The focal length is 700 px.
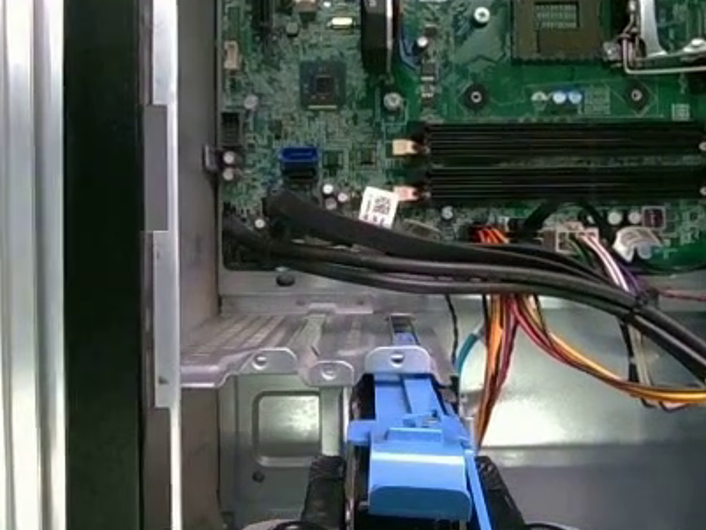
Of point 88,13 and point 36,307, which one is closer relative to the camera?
point 88,13

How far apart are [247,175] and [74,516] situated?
0.18 m

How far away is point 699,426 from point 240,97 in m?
0.27

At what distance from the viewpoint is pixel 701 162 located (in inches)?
12.40

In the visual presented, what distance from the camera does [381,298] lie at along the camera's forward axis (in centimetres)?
33.0

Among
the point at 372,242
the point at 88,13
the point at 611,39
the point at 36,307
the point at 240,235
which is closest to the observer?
the point at 88,13

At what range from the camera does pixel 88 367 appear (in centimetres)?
17.1

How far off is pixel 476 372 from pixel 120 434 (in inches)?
5.87

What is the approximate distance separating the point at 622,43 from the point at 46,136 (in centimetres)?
28.2

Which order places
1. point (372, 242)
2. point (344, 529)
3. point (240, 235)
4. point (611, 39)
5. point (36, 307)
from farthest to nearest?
1. point (36, 307)
2. point (611, 39)
3. point (240, 235)
4. point (372, 242)
5. point (344, 529)

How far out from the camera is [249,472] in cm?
34.5

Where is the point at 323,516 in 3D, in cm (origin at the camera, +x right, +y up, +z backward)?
(-0.5, -4.4, -12.7)

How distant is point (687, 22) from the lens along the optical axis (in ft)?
1.03

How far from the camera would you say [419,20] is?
1.041 feet

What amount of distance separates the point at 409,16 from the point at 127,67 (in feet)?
0.60

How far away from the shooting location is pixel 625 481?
0.34 meters

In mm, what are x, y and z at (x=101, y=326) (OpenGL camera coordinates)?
(-61, -15, -170)

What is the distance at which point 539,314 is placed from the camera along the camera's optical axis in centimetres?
26.4

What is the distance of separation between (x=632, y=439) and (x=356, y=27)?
0.24 m

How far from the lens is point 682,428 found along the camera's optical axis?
341 mm

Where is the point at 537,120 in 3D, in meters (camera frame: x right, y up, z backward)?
(0.086, 0.067, -0.318)

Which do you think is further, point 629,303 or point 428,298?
point 428,298
